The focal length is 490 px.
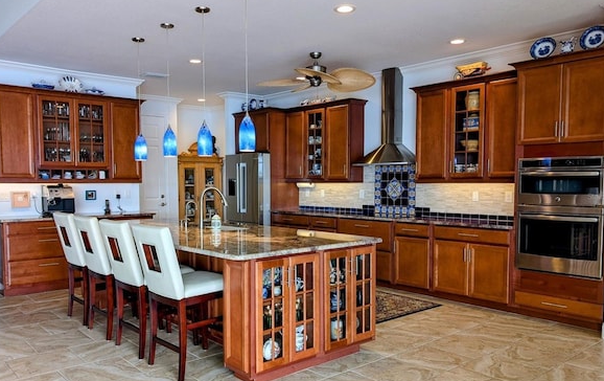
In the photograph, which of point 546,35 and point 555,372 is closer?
point 555,372

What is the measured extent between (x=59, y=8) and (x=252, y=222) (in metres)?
4.15

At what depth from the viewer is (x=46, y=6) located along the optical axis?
3.86 m

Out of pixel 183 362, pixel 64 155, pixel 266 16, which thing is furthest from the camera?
pixel 64 155

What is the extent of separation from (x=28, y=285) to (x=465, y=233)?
4.88 m

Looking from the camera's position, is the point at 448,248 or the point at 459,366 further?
the point at 448,248

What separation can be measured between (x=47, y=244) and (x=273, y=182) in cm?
317

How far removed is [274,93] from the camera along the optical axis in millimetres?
7826

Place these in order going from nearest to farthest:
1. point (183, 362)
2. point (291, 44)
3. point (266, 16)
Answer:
1. point (183, 362)
2. point (266, 16)
3. point (291, 44)

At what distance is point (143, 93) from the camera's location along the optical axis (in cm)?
792

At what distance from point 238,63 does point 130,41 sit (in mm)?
1351

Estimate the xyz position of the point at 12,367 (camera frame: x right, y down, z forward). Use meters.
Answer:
(-2.04, 1.25, 3.36)

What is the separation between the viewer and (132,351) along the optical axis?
3711mm

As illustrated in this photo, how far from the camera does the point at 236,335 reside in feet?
10.1

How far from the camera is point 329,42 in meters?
4.99

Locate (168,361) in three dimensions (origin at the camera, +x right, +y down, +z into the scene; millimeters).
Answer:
(-971, 1245, 3510)

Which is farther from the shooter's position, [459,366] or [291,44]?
[291,44]

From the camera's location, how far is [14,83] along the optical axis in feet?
18.9

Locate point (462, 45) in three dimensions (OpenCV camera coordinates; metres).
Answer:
(1.69, -1.52, 5.20)

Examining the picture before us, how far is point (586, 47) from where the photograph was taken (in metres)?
4.43

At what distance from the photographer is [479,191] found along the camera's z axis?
553cm

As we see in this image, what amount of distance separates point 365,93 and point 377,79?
289 mm

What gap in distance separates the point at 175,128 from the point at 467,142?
5204mm
